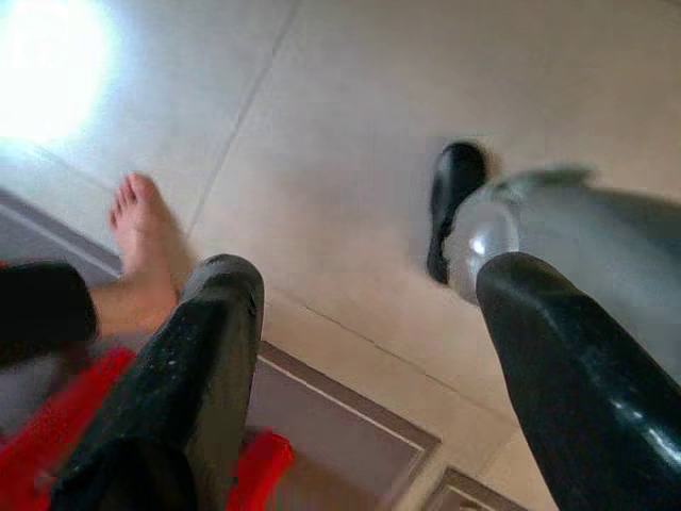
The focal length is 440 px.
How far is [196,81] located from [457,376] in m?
0.58

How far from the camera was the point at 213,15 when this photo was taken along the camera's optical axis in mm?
606

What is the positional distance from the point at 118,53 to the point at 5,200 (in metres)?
0.32

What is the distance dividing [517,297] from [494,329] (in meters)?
0.02

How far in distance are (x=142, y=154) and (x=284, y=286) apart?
29.9cm

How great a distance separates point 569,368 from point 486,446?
698mm

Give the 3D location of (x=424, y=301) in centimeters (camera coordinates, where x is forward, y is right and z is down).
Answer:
(64.4, 11.7, 6.8)

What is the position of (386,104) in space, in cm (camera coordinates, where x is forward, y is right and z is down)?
(59.5, 5.7, -20.7)

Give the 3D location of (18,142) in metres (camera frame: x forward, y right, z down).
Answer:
(0.691, -0.525, -0.183)

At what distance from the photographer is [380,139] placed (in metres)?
0.60

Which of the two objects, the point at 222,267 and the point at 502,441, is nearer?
the point at 222,267

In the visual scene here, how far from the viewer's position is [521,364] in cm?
8.2

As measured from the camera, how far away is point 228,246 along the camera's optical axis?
2.196 feet

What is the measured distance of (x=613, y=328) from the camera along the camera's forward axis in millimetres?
66

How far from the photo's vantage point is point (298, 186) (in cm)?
63.6

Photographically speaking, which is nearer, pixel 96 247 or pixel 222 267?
pixel 222 267

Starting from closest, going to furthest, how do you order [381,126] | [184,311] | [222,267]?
1. [184,311]
2. [222,267]
3. [381,126]

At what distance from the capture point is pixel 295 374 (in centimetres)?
69.2

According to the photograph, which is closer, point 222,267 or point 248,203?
point 222,267

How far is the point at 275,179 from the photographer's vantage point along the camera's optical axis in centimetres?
63.9

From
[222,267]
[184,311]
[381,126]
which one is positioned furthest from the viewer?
[381,126]

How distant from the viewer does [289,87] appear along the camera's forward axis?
0.61 meters

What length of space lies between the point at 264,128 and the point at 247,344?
0.59 m
